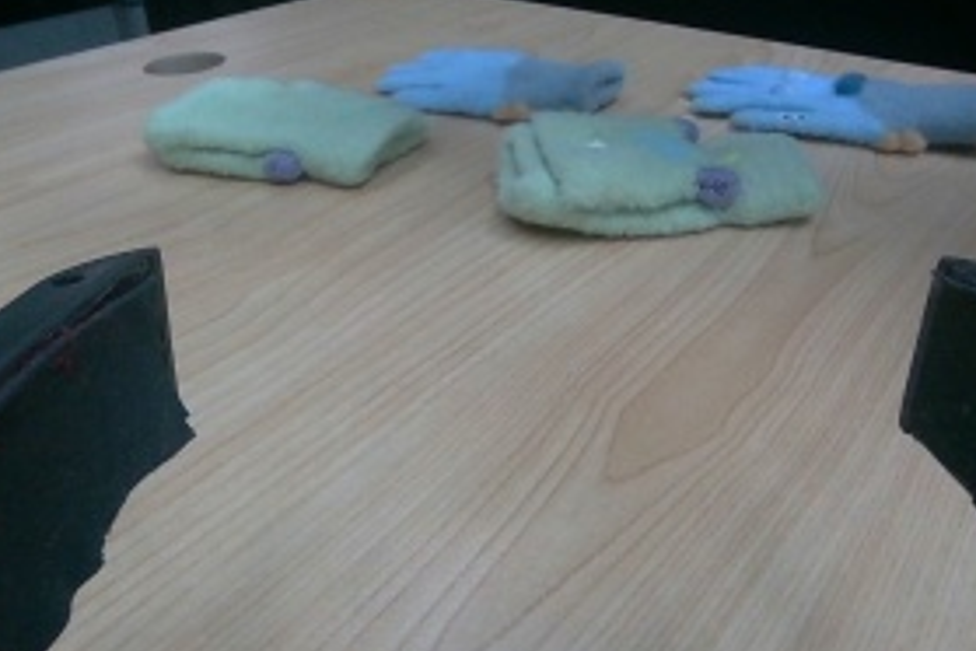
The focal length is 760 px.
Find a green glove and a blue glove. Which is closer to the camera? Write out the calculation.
Green glove: pixel (606, 176), depth ≈ 26.0 cm
Blue glove: pixel (498, 85), depth ≈ 38.5 cm
Depths: 26.0 < 38.5
Closer to the camera: green glove
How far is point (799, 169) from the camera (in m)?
0.28
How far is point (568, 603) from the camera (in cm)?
14.8
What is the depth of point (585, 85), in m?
0.37
